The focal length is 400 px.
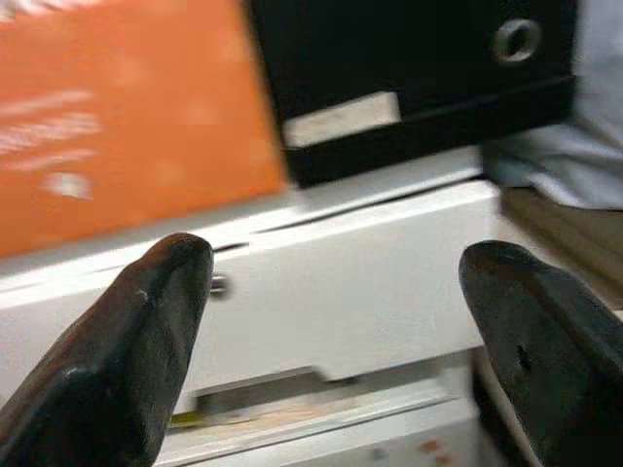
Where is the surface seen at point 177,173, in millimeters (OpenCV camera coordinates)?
(-88, -40, 255)

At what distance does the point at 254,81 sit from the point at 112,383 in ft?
0.695

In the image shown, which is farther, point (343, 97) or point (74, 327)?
point (343, 97)

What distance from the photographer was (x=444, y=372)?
464mm

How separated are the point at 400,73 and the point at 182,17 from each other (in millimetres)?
129

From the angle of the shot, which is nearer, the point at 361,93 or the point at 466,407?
the point at 361,93

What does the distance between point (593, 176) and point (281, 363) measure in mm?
281

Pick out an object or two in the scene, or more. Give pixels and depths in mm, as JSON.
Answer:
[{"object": "orange box", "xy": [126, 116], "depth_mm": 235}]

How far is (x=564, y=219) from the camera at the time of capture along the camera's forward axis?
30.7 centimetres

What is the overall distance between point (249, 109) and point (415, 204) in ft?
0.435

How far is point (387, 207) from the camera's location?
28.6 cm

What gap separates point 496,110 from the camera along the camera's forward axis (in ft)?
0.842

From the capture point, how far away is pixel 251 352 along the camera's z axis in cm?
32.0

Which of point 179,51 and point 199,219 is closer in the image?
point 179,51

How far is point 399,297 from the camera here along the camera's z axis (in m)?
0.314

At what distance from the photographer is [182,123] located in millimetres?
241

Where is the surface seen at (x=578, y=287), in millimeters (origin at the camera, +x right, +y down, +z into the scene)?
(46, 9, 67)

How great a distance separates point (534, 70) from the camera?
246mm
